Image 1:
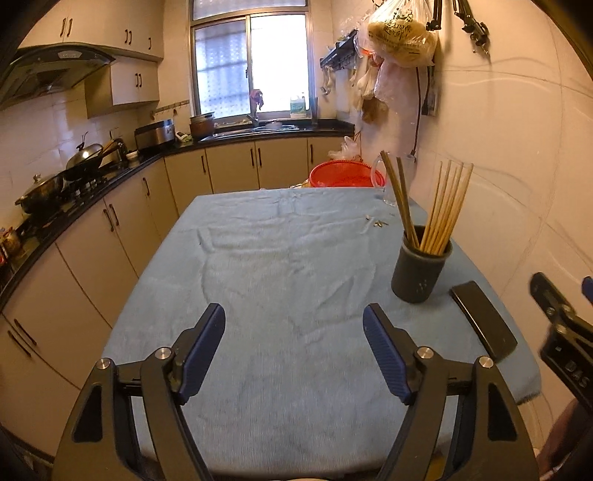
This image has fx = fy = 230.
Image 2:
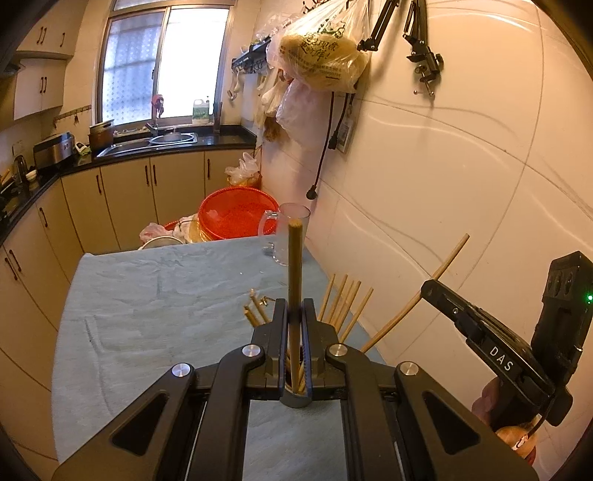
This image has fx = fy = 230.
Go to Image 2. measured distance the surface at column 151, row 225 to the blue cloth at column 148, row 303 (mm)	585
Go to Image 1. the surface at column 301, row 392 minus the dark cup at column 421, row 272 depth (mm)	-65
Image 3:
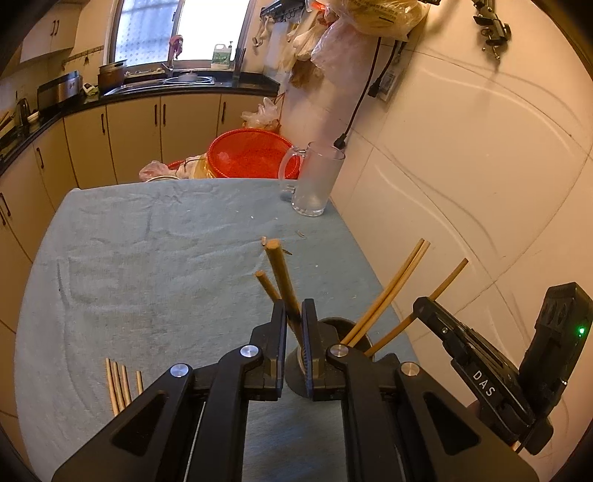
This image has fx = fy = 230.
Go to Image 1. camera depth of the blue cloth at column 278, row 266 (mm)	410
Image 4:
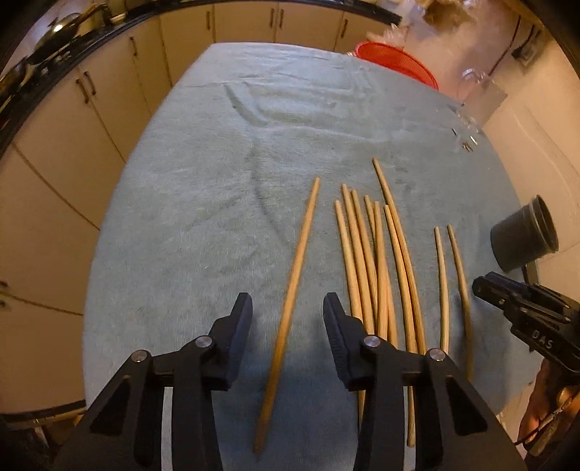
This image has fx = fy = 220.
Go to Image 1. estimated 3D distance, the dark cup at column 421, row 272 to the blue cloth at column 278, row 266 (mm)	244
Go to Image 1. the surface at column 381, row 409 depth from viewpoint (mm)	192
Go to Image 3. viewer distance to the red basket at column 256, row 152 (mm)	907
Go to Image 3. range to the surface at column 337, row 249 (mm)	456
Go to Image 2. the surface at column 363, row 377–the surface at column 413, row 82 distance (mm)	550
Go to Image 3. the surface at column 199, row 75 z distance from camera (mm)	1220
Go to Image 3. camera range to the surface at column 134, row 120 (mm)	955
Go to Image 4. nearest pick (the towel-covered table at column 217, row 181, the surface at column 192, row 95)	towel-covered table at column 217, row 181
